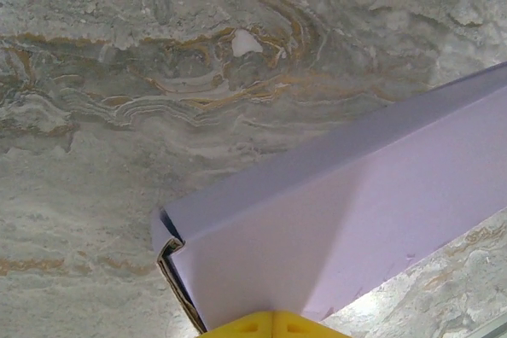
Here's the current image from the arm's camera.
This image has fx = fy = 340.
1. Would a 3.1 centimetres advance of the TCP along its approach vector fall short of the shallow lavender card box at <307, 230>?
nope
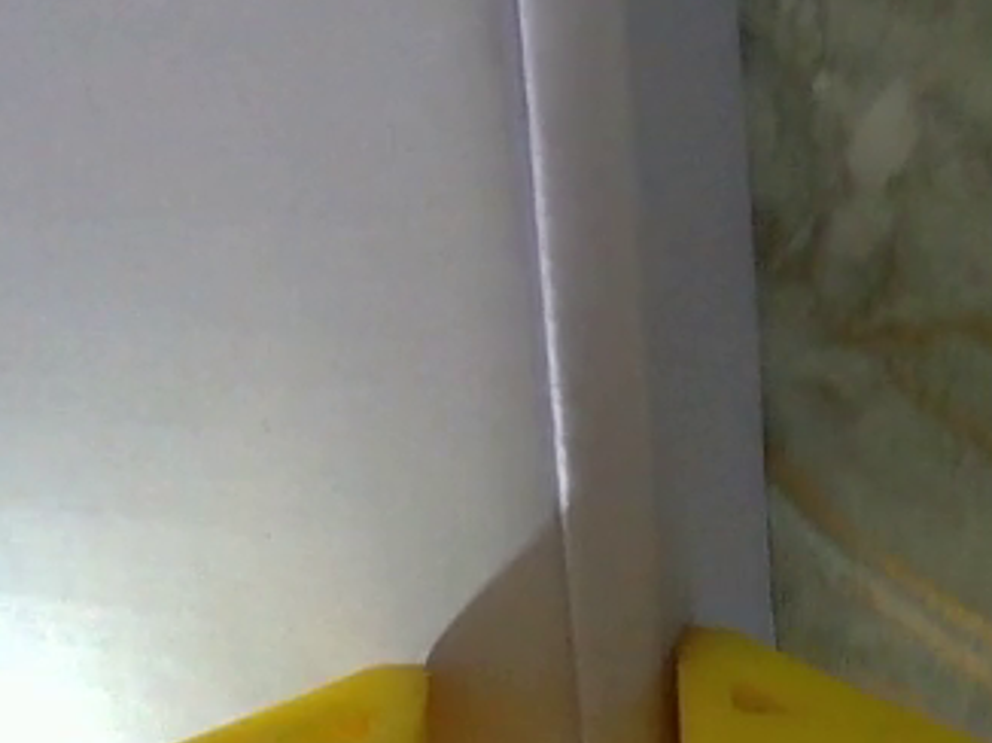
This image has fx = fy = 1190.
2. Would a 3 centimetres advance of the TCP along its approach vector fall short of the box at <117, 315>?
nope
